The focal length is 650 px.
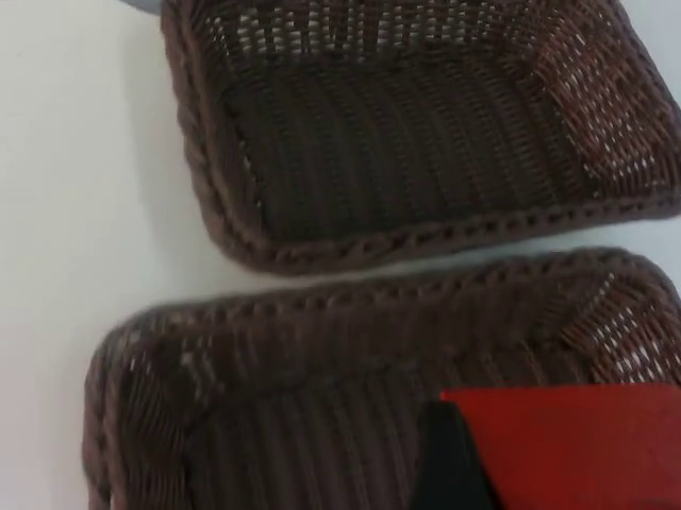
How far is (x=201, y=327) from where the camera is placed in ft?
0.95

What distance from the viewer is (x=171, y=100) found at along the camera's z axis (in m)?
0.41

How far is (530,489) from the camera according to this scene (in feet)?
0.34

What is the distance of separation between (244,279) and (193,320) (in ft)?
0.27

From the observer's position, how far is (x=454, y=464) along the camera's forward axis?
0.09 meters

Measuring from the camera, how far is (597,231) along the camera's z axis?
43.3 cm

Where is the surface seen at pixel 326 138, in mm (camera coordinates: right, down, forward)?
(-12, -79, 401)

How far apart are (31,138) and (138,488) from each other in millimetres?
222

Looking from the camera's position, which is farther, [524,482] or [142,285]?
[142,285]

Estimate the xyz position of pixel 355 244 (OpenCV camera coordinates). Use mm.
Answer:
(5, -11, 309)

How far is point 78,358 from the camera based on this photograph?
0.33 meters

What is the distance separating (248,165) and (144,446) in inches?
6.85

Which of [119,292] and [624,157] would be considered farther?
[624,157]

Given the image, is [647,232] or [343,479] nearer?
[343,479]

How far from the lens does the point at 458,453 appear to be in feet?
0.31

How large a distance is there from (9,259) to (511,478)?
1.037 feet

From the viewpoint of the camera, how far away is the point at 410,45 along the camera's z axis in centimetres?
43.6

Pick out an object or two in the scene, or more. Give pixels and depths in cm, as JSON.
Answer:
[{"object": "red cube", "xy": [574, 446], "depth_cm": 11.3}]
